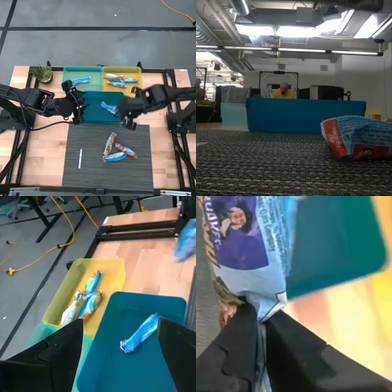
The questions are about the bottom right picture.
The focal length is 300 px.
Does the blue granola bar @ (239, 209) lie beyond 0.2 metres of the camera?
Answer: no
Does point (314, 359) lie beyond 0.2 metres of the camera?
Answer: no
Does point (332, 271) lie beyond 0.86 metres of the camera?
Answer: no
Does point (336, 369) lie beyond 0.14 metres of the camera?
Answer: no
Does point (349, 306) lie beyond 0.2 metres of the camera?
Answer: yes
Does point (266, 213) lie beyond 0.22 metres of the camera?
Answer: no
